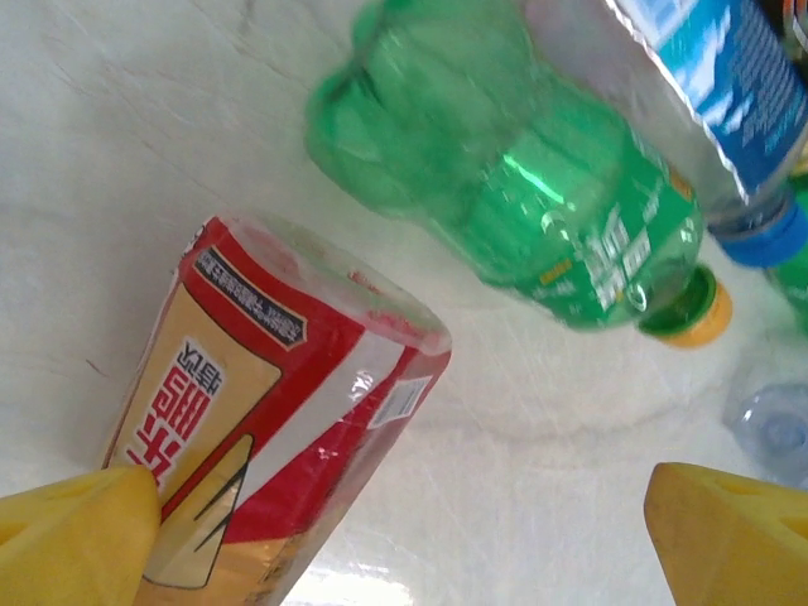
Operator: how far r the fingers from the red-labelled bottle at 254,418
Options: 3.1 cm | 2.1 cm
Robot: 3.1 cm
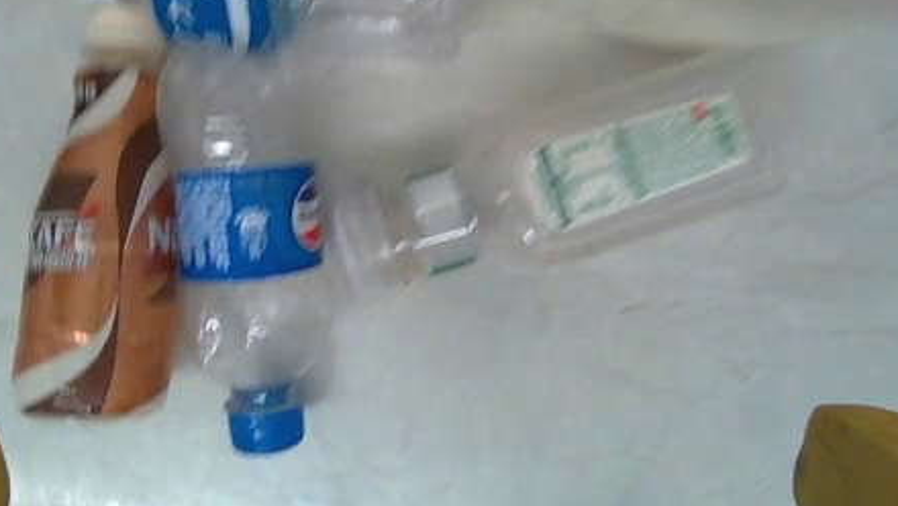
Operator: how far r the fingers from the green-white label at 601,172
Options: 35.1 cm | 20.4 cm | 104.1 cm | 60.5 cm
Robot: 20.4 cm
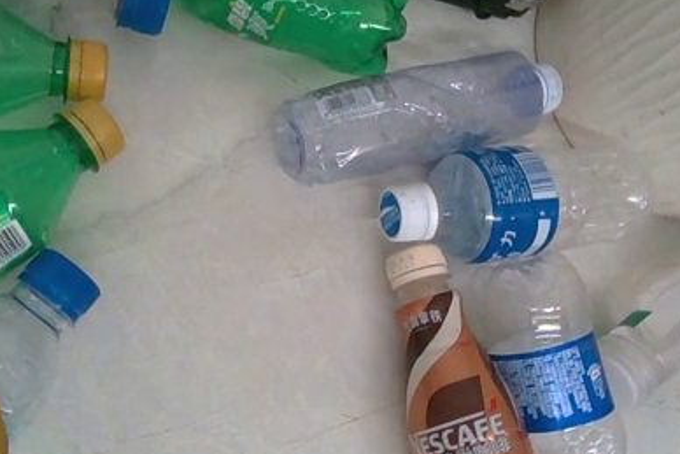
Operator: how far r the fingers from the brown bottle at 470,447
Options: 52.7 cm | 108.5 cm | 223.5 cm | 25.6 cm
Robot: 25.6 cm
